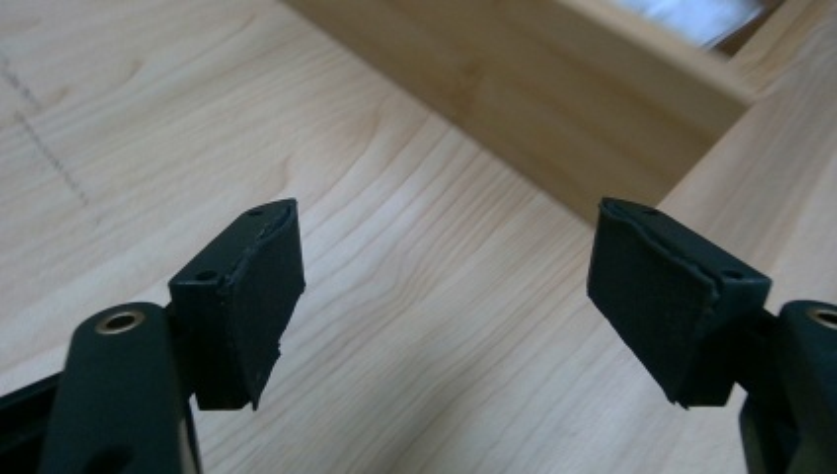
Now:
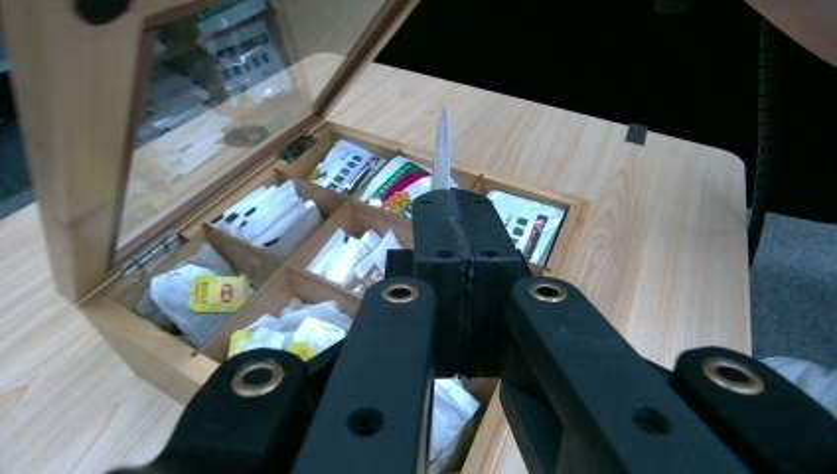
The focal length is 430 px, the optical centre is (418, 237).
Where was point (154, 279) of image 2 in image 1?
out of view
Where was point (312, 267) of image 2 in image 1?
out of view
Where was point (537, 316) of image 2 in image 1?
on the gripper
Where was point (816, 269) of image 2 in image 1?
out of view
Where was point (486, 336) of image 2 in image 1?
on the gripper
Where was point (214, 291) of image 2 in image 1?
out of view
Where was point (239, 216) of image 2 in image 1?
out of view
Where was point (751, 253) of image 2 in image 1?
out of view
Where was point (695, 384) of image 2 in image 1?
on the gripper
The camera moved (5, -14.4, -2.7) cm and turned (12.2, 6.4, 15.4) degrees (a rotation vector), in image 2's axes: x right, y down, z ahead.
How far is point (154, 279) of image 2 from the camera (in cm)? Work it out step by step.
Same point in image 1: out of view, so can't triangulate
Estimated depth ≈ 24.2 cm
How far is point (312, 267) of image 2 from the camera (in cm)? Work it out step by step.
Same point in image 1: out of view, so can't triangulate
Estimated depth ≈ 27.5 cm
